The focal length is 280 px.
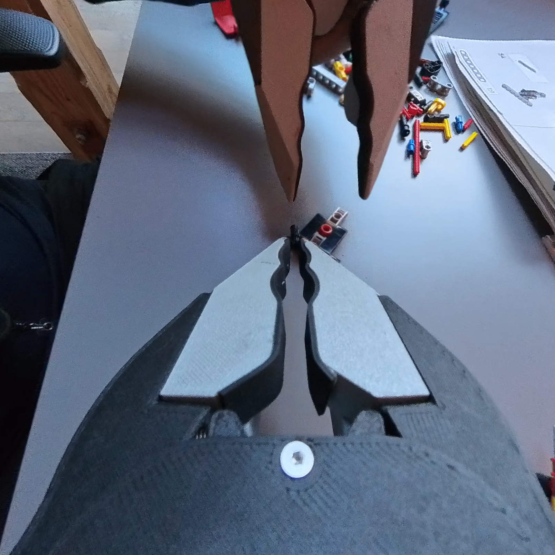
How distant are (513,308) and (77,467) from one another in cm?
23.1

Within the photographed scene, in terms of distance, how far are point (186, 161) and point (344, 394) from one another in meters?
0.209

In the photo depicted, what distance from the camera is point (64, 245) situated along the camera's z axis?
0.992 ft

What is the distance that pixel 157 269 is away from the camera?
7.21 inches

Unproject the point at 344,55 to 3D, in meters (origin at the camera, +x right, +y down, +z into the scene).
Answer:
(0.069, -0.224, 0.268)

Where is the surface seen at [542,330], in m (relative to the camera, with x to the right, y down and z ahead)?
(0.174, 0.035, 0.171)

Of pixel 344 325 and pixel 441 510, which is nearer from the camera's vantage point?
pixel 441 510

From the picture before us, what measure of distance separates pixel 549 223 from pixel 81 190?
0.455 metres

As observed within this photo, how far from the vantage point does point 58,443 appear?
0.147 m

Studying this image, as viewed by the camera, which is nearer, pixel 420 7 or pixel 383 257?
pixel 420 7

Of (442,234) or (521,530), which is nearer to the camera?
(521,530)

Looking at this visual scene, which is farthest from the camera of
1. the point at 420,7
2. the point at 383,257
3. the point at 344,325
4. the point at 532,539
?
the point at 383,257

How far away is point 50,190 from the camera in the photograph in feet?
1.100

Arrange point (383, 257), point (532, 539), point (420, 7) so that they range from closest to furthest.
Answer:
point (532, 539)
point (420, 7)
point (383, 257)

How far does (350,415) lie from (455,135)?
27.5 centimetres

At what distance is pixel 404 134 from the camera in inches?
9.08

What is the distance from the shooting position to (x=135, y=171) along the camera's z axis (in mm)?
213

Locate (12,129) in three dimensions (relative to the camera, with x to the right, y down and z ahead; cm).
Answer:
(-102.8, -58.5, 114.8)

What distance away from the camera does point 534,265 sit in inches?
7.42

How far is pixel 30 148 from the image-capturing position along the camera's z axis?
1.115 metres

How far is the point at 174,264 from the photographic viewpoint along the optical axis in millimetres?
185

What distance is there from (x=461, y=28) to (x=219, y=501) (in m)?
0.475

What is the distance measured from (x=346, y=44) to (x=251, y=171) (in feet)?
0.335
